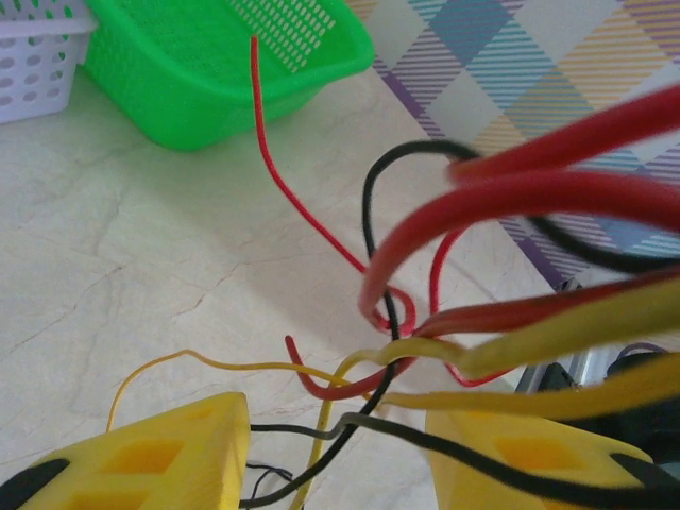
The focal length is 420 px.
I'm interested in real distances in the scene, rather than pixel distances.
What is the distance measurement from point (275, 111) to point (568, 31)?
1.373 feet

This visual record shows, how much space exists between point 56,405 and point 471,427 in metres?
0.22

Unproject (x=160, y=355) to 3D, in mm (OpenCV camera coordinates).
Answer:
(-104, 60, 251)

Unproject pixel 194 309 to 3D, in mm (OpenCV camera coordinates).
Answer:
(-92, 35, 277)

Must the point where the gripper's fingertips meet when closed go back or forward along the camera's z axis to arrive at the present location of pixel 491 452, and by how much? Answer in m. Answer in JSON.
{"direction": "back", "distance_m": 0.028}

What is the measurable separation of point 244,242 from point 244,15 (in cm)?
28.6

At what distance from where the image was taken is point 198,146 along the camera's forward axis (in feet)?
1.09

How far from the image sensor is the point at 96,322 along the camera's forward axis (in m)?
0.24

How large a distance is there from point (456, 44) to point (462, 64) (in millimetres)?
30

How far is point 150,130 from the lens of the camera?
31.2cm

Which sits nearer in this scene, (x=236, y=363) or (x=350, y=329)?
(x=236, y=363)

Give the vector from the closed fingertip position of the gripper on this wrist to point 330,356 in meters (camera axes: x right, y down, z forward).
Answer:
(-0.003, 0.041, 0.226)

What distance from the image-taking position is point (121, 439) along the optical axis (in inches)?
2.74

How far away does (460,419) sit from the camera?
76 mm

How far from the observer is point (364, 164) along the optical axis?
0.48 meters

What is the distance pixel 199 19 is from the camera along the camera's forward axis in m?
0.43

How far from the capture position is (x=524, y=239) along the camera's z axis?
658 millimetres

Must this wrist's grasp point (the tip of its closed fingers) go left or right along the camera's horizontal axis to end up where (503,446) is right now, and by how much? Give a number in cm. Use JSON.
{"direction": "right", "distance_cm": 2.7}

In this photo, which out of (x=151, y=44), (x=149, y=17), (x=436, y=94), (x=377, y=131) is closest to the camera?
(x=151, y=44)

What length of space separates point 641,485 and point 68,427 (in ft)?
0.79

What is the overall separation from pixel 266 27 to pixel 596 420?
50.0 centimetres

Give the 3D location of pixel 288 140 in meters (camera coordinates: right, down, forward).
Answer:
(-0.046, -0.117, 0.421)

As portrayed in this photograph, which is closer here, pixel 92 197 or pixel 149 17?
pixel 92 197

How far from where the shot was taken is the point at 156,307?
0.864 feet

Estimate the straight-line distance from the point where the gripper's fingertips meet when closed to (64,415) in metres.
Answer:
0.19

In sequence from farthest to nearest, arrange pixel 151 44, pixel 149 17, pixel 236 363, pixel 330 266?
pixel 149 17, pixel 330 266, pixel 236 363, pixel 151 44

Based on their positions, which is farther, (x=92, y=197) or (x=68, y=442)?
(x=92, y=197)
